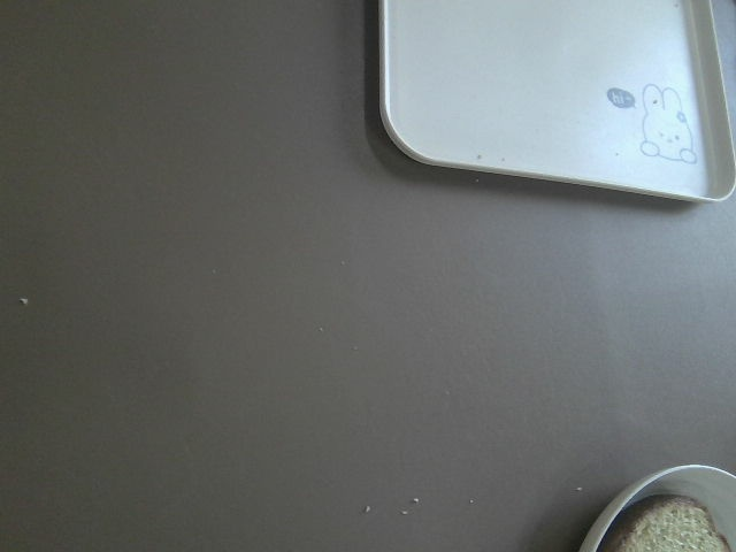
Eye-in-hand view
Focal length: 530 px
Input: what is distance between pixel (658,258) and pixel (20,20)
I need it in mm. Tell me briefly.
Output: It's about 419 mm.
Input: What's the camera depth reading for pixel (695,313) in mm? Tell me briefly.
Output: Its depth is about 395 mm.
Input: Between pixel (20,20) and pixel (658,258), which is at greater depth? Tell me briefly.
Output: Pixel (658,258), I'd say.
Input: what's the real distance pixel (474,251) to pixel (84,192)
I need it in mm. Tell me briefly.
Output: Around 216 mm, point to point.
